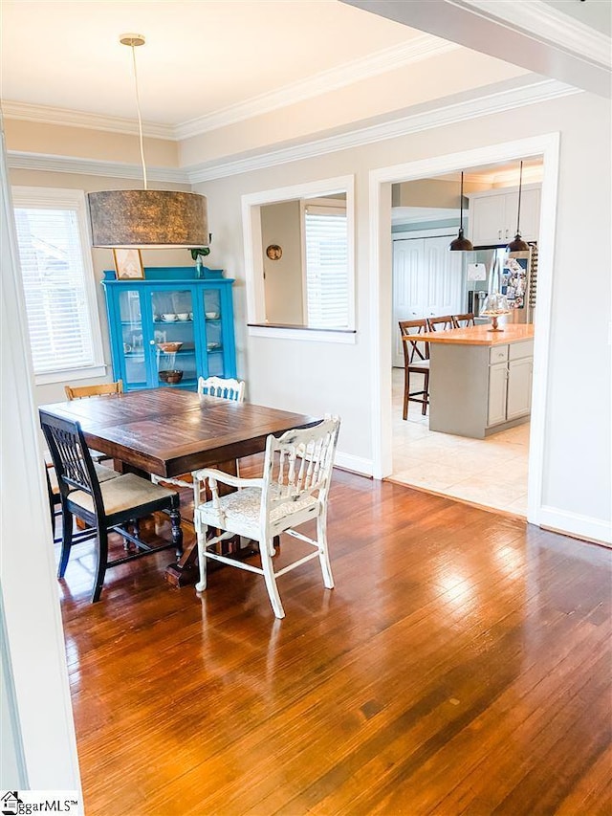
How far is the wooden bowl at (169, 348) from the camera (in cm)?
522.7
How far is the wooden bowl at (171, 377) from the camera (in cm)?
529.7
